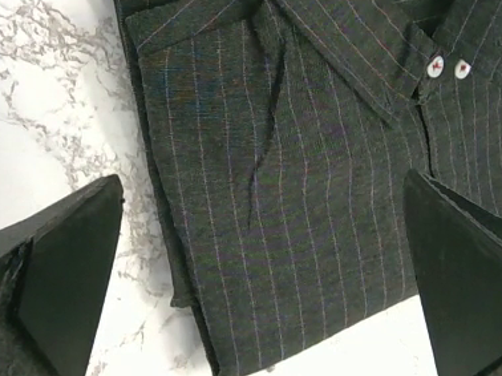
(1) Which way is the shirt @ (x=365, y=108) from the gripper, left or right?
Solution: Right.
(2) How far does the hand need to go straight ahead to be even with the shirt @ (x=365, y=108)?
Solution: 8 centimetres.
